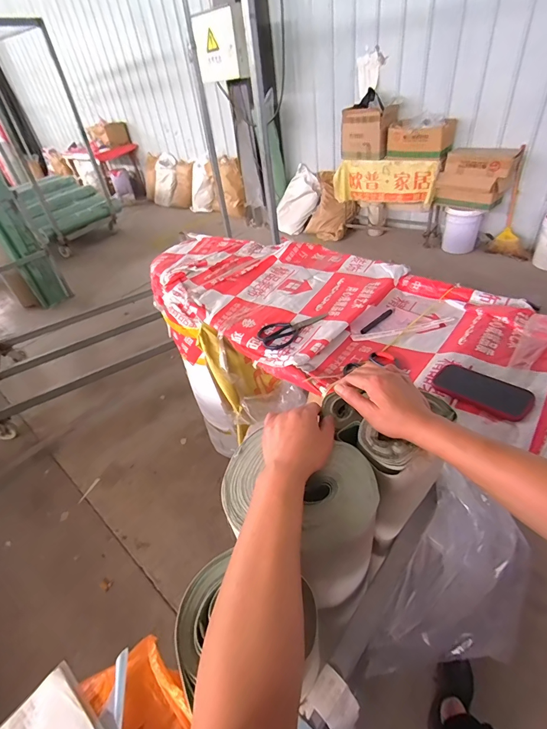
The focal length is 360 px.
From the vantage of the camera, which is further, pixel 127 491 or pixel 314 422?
pixel 127 491

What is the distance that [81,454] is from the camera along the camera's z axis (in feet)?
6.460

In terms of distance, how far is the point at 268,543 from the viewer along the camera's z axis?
0.328 meters

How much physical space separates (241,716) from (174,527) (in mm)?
1493

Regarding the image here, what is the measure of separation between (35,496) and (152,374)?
90.2cm

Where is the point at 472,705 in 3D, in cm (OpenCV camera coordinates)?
(60.1, 103.1, 107.7)

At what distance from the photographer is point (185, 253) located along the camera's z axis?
4.512 feet

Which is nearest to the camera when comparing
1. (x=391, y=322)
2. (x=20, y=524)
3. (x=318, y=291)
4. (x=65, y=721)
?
(x=65, y=721)

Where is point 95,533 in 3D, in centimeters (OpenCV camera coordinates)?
(-80.0, 76.0, 160.6)

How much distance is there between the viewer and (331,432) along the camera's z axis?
1.509ft

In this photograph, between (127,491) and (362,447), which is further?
(127,491)

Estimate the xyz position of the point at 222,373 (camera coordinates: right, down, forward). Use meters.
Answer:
(-0.146, 0.027, 1.032)

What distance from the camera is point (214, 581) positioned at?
1.190 feet

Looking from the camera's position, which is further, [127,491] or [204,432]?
[204,432]

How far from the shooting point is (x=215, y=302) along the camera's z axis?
1.081 m

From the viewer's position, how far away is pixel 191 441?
1.926 m

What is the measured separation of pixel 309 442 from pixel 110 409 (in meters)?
2.061

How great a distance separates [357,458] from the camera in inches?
17.33

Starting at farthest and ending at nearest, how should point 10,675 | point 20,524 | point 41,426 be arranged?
point 41,426
point 20,524
point 10,675

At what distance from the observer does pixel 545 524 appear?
1.173 ft

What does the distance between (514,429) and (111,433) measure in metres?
2.015

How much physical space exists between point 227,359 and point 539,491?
2.675 feet

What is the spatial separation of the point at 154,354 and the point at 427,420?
2.152m
